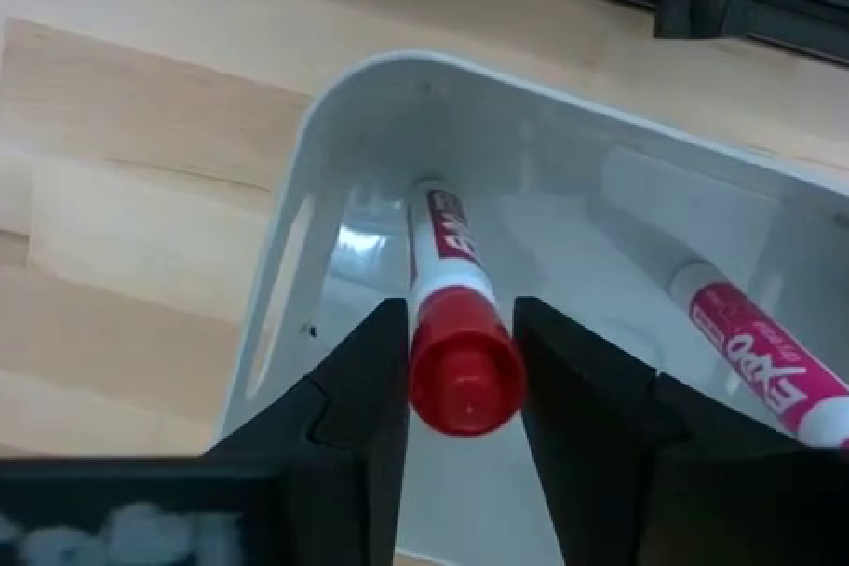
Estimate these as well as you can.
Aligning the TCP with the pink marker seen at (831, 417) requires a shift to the right.
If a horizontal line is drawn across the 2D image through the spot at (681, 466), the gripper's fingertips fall above it.
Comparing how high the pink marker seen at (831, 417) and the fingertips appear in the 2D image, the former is lower.
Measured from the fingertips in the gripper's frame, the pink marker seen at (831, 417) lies 3.0 inches to the right, 1.0 inches down and 0.3 inches forward.
